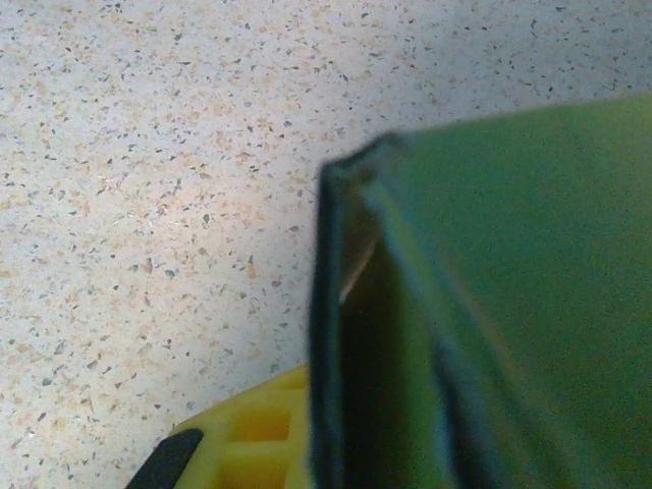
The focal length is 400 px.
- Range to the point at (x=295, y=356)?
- About 14.6 centimeters from the camera.
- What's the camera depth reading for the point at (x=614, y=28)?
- Roughly 20.1 centimeters from the viewpoint.
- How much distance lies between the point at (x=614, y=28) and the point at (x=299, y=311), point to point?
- Close to 21.4 centimeters.
